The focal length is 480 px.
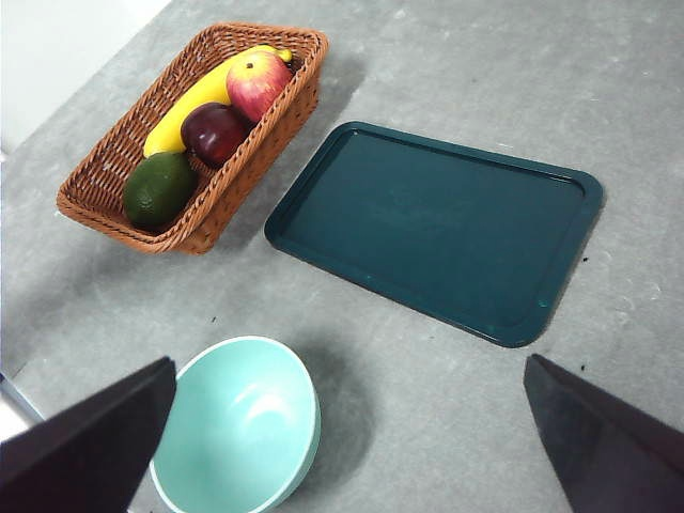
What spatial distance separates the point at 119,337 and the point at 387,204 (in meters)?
0.28

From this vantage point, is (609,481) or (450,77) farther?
(450,77)

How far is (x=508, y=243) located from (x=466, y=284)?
4.9 cm

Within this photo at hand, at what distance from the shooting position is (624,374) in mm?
316

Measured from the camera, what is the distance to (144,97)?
1.829 ft

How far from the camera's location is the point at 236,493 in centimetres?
33.5

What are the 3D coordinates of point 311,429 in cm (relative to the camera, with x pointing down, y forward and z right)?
(11.1, 30.7, -2.5)

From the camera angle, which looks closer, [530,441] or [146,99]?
[530,441]

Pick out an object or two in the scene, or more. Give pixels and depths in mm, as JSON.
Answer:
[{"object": "red apple", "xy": [259, 83], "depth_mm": 487}, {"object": "avocado", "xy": [159, 188], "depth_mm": 470}, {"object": "dark green tray", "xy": [437, 230], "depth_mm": 413}, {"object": "dark purple fruit", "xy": [215, 130], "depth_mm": 484}, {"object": "brown wicker basket", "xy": [230, 161], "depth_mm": 445}, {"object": "yellow banana", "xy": [197, 100], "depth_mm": 541}]

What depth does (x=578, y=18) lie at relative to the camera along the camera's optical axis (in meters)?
0.50

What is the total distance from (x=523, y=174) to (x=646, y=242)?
0.11 m

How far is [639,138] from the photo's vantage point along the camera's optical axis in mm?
405

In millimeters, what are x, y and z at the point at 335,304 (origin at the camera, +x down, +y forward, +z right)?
(42, 409, -13)

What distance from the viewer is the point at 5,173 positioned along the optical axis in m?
0.68

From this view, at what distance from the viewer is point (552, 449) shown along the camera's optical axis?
0.11m

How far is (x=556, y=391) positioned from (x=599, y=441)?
1.5 cm

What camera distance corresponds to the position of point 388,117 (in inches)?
20.05

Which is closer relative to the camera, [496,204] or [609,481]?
[609,481]
